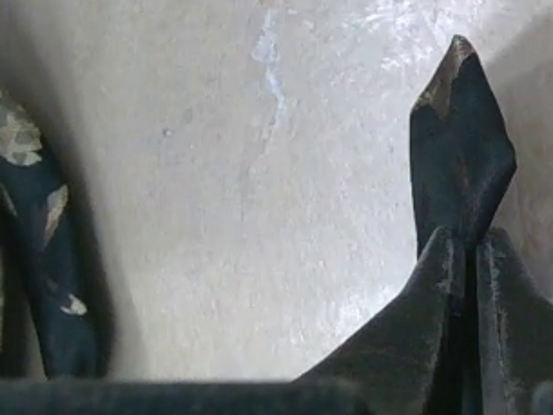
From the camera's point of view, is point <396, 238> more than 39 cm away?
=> No.
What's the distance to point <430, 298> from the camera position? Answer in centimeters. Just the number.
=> 10.5
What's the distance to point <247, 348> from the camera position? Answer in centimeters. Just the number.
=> 21.3
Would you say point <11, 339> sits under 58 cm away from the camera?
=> Yes.
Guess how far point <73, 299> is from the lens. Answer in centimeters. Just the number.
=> 22.3
